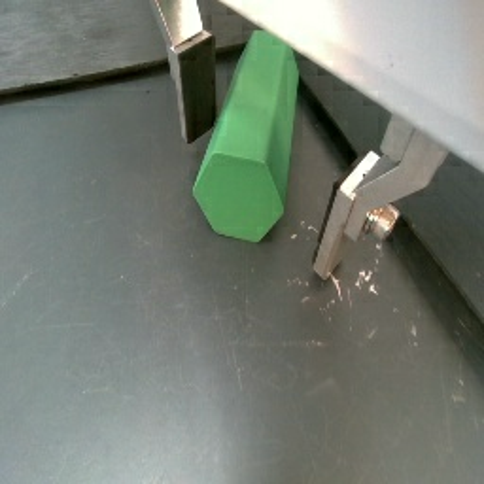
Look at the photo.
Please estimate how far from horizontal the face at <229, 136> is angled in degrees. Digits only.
1
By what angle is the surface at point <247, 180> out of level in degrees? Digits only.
87
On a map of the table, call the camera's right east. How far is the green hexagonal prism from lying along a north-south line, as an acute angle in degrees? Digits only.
16
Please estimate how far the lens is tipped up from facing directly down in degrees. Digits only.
42
